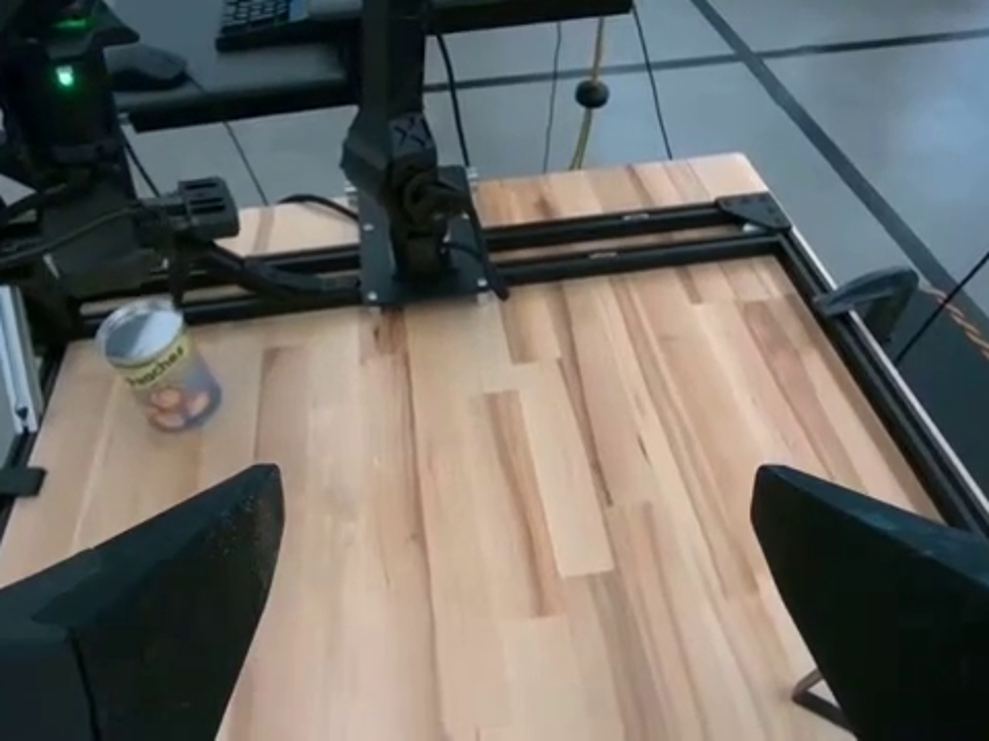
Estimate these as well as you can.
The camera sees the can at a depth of 531 mm.
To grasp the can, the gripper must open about 60 mm.
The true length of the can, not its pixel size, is 117 mm.
